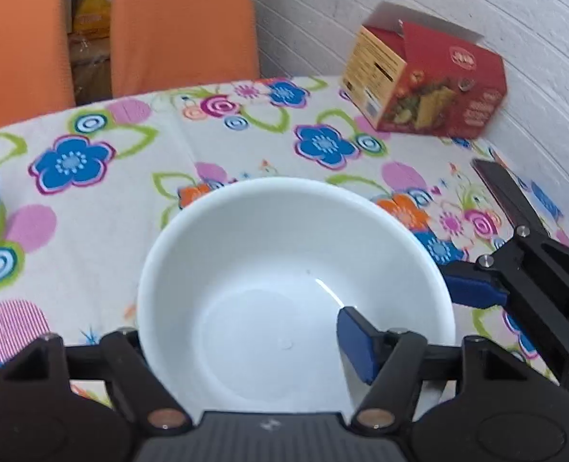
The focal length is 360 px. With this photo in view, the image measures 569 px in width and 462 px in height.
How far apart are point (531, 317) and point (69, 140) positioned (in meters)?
0.400

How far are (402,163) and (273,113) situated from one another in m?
0.172

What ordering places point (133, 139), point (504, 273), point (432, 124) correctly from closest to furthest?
point (504, 273) < point (133, 139) < point (432, 124)

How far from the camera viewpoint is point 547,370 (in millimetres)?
277

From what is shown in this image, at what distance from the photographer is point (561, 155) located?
1.413 ft

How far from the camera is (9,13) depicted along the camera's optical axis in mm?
450

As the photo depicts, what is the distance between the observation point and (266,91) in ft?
1.491

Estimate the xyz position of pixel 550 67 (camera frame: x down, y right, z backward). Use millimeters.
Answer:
(-253, 418, -397)

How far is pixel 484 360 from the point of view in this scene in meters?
0.080

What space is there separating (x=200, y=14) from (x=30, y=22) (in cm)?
40.0

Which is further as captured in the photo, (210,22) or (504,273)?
(210,22)

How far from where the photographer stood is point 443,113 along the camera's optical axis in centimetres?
46.0

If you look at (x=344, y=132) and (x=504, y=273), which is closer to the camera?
(x=504, y=273)

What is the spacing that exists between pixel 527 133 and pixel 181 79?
75.4 centimetres

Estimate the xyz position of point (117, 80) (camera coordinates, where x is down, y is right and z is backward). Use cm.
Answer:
(-34.1, -37.6, -68.9)

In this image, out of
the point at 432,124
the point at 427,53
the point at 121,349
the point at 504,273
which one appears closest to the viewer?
the point at 121,349

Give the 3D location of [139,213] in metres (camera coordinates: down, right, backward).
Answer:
(-0.015, -0.122, -0.285)

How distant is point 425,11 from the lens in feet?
1.802

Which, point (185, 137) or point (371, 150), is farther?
point (371, 150)

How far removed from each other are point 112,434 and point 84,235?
0.807 feet

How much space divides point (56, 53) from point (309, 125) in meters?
0.557

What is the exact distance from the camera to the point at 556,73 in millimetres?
390

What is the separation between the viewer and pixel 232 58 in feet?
2.704
